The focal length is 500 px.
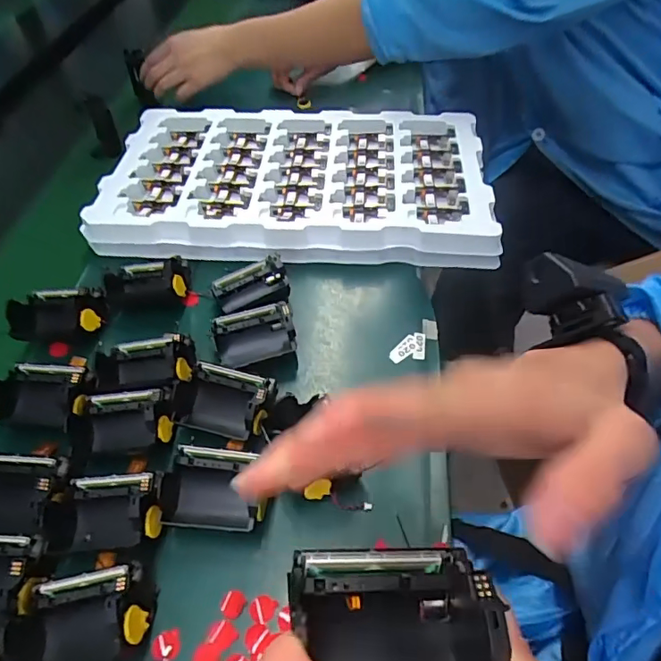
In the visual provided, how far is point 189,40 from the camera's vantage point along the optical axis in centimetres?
68.4

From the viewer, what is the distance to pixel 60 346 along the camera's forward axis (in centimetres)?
45.4

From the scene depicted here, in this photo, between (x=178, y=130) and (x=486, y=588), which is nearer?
(x=486, y=588)

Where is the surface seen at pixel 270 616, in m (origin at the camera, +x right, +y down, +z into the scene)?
(-0.038, 0.181, 0.316)

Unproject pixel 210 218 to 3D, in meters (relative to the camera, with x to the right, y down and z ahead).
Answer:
(-0.124, -0.115, 0.514)

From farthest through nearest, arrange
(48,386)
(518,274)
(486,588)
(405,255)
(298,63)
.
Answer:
1. (518,274)
2. (298,63)
3. (405,255)
4. (48,386)
5. (486,588)

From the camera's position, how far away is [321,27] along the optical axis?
63.0cm

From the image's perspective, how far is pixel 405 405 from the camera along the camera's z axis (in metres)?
0.170

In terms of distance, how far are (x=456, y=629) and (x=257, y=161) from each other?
0.537 meters

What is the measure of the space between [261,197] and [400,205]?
0.492ft

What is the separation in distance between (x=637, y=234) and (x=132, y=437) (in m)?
0.729

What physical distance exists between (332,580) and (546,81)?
0.733 meters

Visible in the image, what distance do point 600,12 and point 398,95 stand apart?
298 millimetres

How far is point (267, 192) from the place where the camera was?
1.815 feet

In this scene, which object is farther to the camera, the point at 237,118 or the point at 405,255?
the point at 237,118

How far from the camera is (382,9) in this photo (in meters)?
0.586

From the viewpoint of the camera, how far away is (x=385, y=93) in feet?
2.545

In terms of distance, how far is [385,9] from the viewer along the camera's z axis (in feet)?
1.922

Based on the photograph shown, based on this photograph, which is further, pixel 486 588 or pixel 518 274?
pixel 518 274

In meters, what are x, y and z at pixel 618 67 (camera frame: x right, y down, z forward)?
(0.372, -0.340, 0.645)

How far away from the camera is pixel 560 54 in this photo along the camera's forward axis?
647mm

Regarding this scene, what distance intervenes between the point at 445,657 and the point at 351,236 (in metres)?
0.385

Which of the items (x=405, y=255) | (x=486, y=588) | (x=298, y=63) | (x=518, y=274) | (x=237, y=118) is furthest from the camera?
(x=518, y=274)
